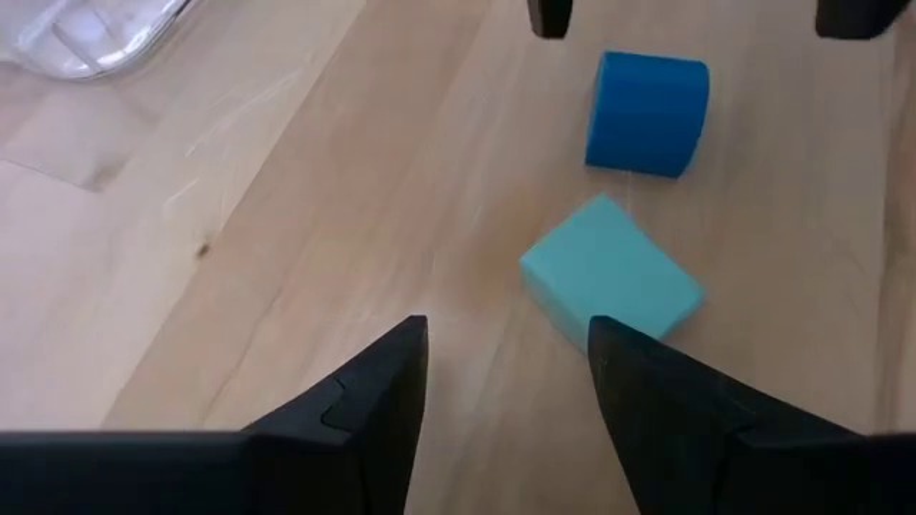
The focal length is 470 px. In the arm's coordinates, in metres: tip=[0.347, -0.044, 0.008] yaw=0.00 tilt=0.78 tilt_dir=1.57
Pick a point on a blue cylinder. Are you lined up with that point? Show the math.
Blue cylinder: at (647, 113)
Spot straight below the gripper: (500, 358)
Error right in the picture ≈ 0.043 m
Error up in the picture ≈ 0.065 m
Picture right, in the arm's axes = (cos(yaw), sin(yaw)) = (cos(0.00), sin(0.00)) = (1.000, 0.000)
Picture up, in the arm's axes = (-sin(yaw), cos(yaw)) = (0.000, 1.000)
Move = error right * picture right + error up * picture up = 0.043 * (1.000, 0.000) + 0.065 * (0.000, 1.000) = (0.043, 0.065) m
Target = tip + move = (0.347, -0.044) + (0.043, 0.065) = (0.390, 0.021) m
Length of the move = sqrt(0.043^2 + 0.065^2) = 0.078 m
Lined up (within 0.02 m)? 0.078 >= 0.02, so no
